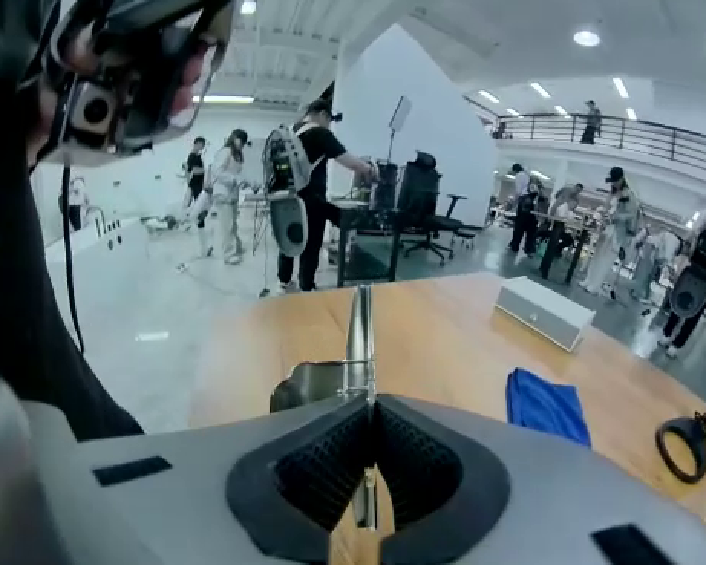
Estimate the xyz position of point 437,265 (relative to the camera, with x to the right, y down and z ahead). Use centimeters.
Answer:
(95.0, -19.6, 249.7)

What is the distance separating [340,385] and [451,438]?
62 mm

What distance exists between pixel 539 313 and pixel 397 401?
58.8 centimetres

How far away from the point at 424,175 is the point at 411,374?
8.985ft

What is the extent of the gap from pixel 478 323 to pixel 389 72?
3.52 metres

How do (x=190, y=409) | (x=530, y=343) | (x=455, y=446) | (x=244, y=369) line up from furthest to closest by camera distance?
(x=530, y=343) → (x=244, y=369) → (x=190, y=409) → (x=455, y=446)

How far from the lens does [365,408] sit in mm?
93

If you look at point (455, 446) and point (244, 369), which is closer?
point (455, 446)

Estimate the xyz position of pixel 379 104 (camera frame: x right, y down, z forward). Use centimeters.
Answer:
(28.8, -233.7, 259.5)

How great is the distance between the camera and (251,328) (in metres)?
0.44

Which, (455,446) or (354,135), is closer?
(455,446)

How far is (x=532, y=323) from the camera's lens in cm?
48.9

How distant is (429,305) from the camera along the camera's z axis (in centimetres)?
58.1

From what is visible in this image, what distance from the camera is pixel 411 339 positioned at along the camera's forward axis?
0.45 metres

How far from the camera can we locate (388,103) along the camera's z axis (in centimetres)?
261.9

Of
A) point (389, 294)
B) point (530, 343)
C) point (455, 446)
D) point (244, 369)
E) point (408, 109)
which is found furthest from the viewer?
point (408, 109)

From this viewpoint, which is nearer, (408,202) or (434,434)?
(434,434)

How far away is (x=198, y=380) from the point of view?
311mm

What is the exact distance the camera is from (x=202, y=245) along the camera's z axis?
292.9 cm

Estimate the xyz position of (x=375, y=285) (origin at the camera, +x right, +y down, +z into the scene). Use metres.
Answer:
(0.067, 0.009, 0.672)

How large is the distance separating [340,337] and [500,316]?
0.44m

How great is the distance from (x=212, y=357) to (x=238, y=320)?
0.11 m

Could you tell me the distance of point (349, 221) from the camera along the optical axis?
1.60m
